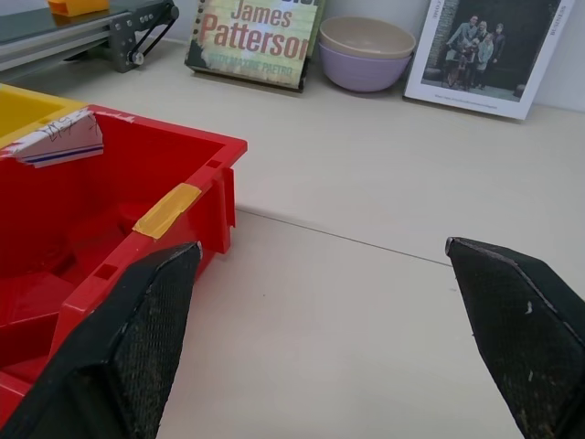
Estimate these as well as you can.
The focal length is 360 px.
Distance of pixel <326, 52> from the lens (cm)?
52.4 centimetres
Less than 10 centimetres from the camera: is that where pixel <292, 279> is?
No
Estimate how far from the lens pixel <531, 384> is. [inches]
2.7 inches
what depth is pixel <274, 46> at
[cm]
51.5 centimetres
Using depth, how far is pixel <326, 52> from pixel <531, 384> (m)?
0.534 metres
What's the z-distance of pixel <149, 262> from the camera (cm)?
8.2 centimetres
